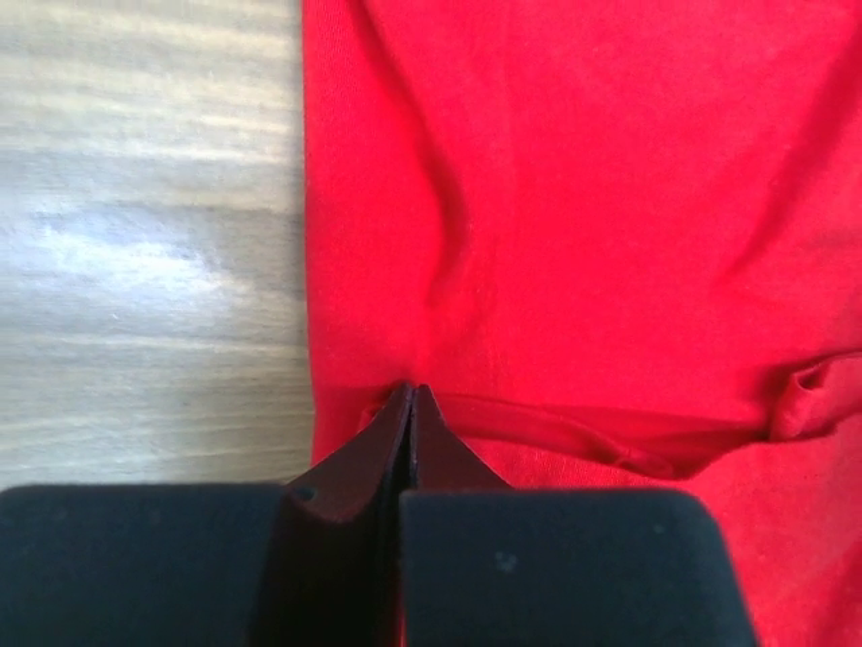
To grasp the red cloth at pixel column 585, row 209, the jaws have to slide right.
